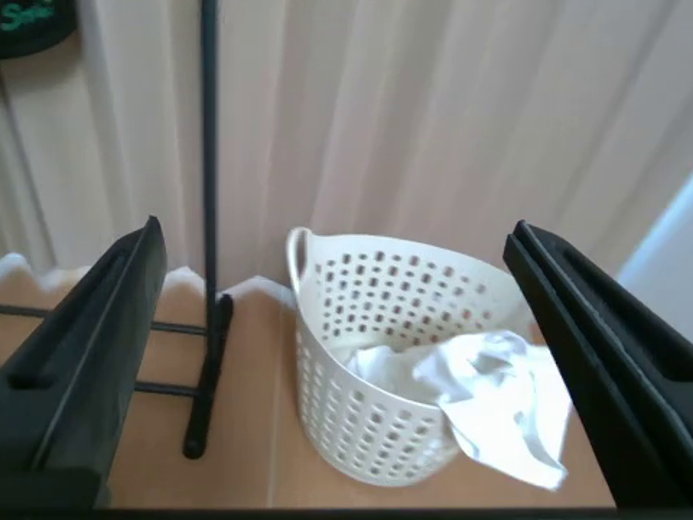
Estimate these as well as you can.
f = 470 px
**Question:** whats closer to the camera the spot at pixel [352, 360] or the spot at pixel [638, 39]
**Answer:** The spot at pixel [638, 39] is the nearer one.

**Question:** i need the depth for the spot at pixel [365, 205]
**Answer:** About 43.3 inches from the camera.

**Question:** what is distance of the spot at pixel [240, 413] to the camera
**Answer:** Roughly 37.7 inches from the viewpoint.

